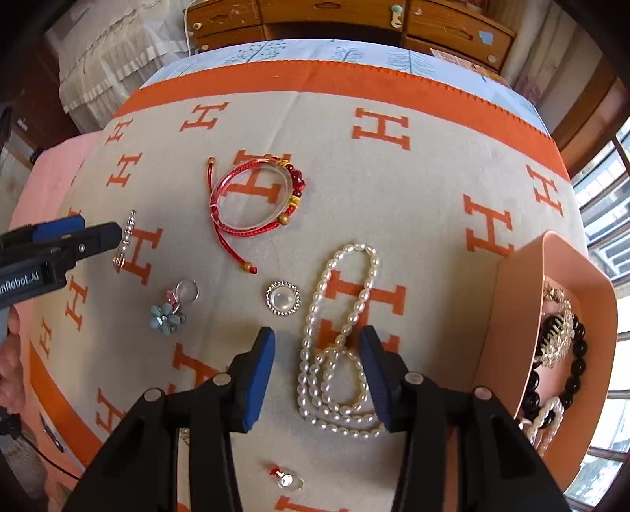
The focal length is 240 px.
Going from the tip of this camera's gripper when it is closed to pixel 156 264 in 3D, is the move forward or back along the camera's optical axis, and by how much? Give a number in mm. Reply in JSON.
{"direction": "forward", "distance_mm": 19}

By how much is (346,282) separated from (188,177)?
14.9 cm

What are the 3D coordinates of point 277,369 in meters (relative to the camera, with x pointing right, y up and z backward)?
(-0.021, -0.054, -0.125)

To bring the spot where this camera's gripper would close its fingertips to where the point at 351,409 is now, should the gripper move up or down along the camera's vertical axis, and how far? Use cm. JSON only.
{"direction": "down", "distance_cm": 3.9}

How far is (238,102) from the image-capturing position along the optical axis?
18.8 cm

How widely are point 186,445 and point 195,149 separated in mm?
234

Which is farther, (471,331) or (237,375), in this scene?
(471,331)

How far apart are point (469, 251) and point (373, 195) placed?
2.91 inches

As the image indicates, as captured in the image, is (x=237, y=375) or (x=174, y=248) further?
(x=174, y=248)

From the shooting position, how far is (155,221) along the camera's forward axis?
0.518ft

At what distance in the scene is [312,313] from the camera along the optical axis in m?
0.131

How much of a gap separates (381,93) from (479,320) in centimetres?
21.1

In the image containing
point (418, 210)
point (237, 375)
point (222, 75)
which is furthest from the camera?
point (222, 75)

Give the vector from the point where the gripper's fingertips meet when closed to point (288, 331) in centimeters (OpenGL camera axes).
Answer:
(-1.7, 0.4, -0.1)

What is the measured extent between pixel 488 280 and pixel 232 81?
317 millimetres

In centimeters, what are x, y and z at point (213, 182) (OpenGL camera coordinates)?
(-7.7, 6.7, -16.1)

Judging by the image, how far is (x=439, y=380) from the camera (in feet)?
0.381

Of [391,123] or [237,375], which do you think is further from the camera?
[391,123]

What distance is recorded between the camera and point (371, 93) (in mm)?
178

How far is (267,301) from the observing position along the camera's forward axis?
134mm

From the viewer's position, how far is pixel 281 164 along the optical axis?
15.0cm

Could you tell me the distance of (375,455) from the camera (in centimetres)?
10.7

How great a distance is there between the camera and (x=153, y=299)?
0.464 feet

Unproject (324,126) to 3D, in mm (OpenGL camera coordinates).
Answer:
(7, 116, -168)

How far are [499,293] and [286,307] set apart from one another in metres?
0.133

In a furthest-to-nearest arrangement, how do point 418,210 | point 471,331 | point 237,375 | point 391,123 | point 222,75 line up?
point 222,75 > point 391,123 > point 418,210 > point 471,331 > point 237,375

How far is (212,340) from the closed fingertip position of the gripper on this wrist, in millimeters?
63
